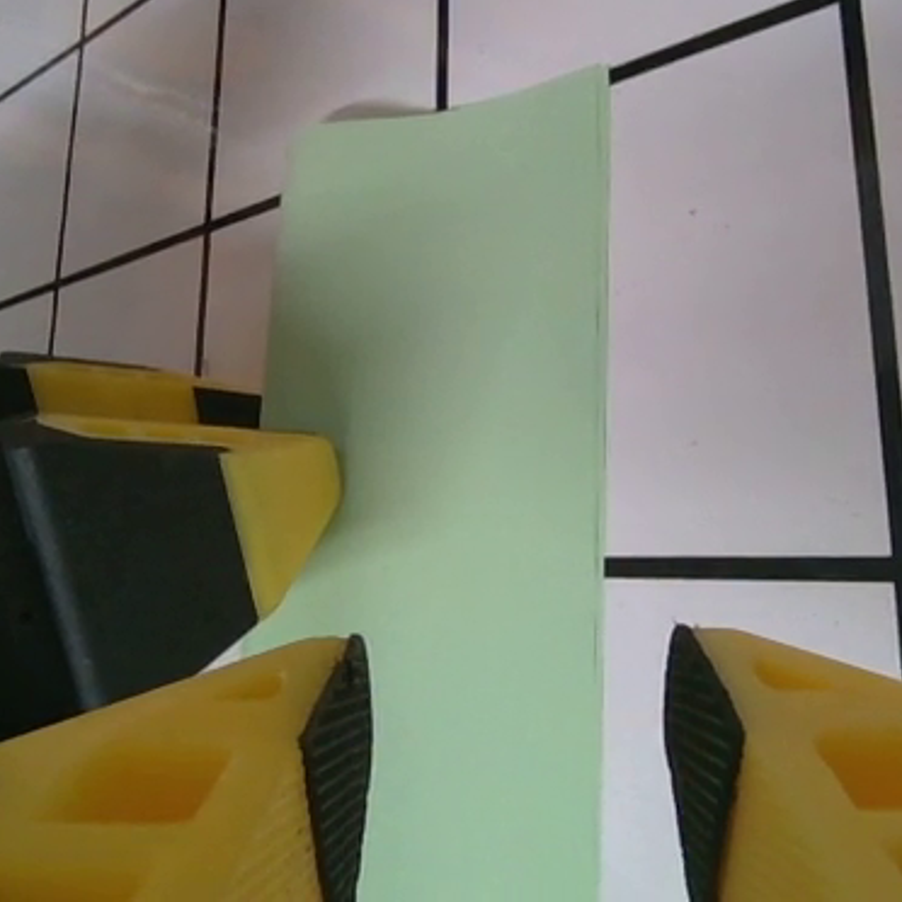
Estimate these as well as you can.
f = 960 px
How far ahead of your fingertips is the green paper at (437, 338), counting only the way the gripper faces, in cm? Just the number.
Answer: 13.0
Could you tell me how far to the left or right the green paper is from the fingers, in cm? Just the number. Positive means right.
Answer: -1.7
